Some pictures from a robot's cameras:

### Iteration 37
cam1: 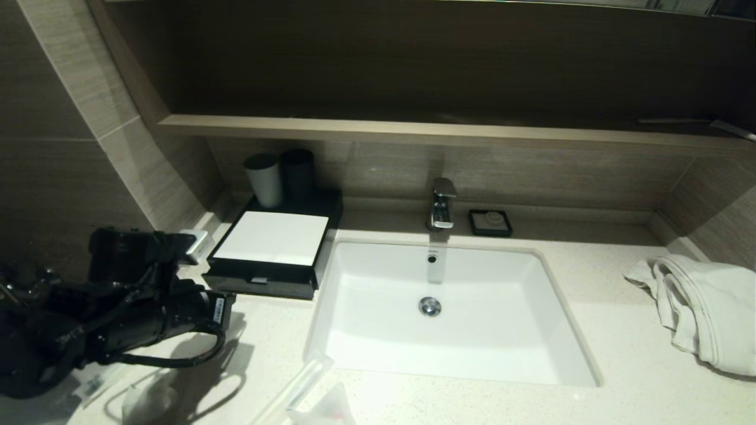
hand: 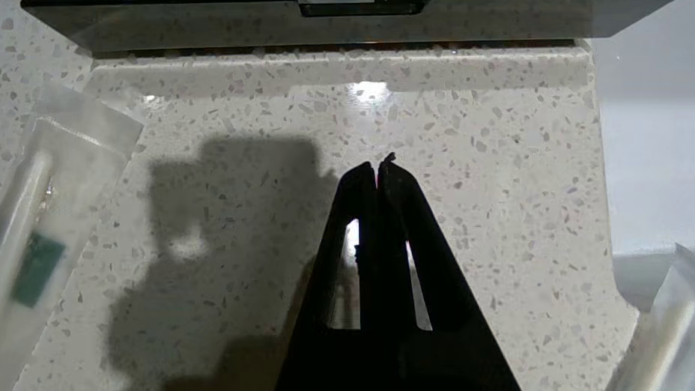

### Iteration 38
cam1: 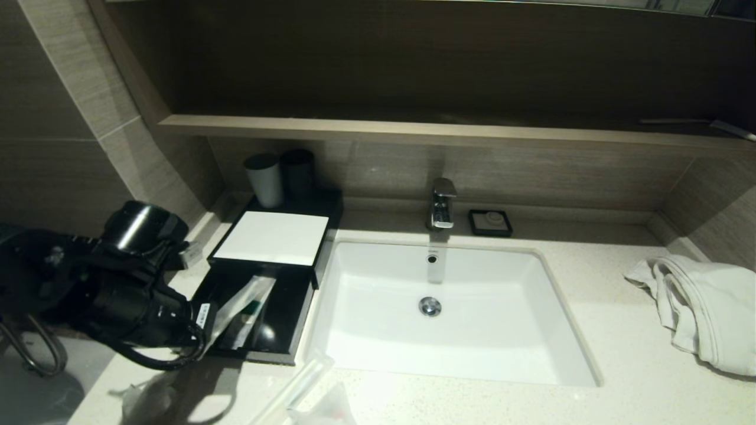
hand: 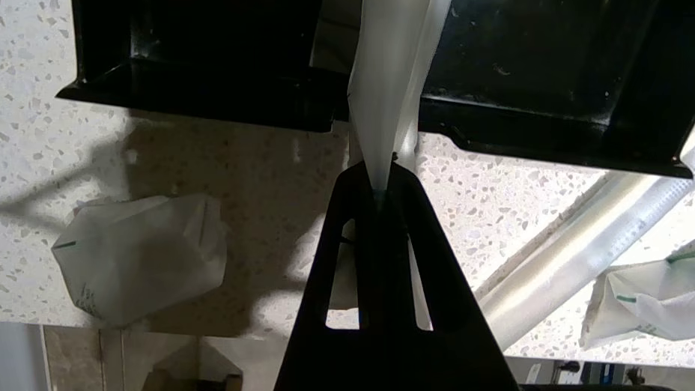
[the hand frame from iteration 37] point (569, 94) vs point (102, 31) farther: point (569, 94)
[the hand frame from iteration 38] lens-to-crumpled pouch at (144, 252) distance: 190 mm
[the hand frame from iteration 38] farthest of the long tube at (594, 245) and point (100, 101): the long tube at (594, 245)
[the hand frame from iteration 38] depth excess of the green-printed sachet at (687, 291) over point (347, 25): 49 mm
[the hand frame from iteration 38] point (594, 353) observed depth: 265 mm
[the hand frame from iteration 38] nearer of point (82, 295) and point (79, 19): point (79, 19)
